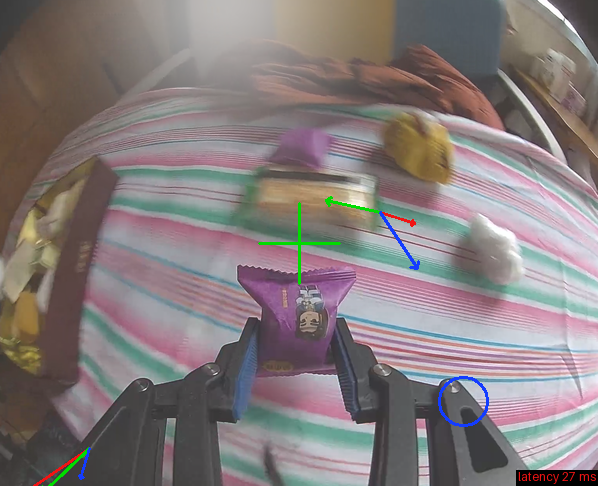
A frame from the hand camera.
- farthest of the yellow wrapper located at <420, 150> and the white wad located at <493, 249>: the yellow wrapper
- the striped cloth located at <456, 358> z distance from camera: 5.3in
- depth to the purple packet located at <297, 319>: 3.8in
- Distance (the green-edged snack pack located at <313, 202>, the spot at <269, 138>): 4.7in
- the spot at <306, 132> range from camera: 8.1in
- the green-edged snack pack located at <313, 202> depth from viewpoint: 7.0in
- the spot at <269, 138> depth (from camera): 9.8in
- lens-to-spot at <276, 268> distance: 7.0in
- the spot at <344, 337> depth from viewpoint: 3.7in
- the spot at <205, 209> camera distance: 8.2in
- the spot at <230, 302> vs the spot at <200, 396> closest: the spot at <200, 396>
